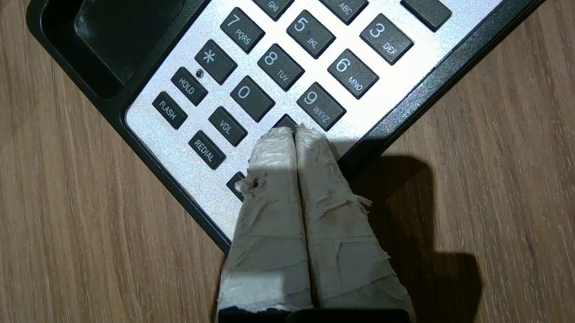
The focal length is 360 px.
(1) Along the viewing direction, how far away is the spot at pixel (264, 36) in millimetres?
Solution: 130 mm
(2) How far is the spot at pixel (264, 36) to the keys @ (281, 67) in millimetres?
Solution: 14 mm
(3) Measured from the camera, is the keys @ (281, 67) farther than the spot at pixel (570, 6)?
Solution: no
(4) Which is farther away in this picture, the spot at pixel (266, 147) or the spot at pixel (573, 83)?
Solution: the spot at pixel (573, 83)
(5) Between the spot at pixel (403, 87) and the spot at pixel (27, 73), what's closest to the camera?
Solution: the spot at pixel (403, 87)
(6) need distance the spot at pixel (573, 83) to the spot at pixel (570, 6)
Use millimetres.
Solution: 31 mm
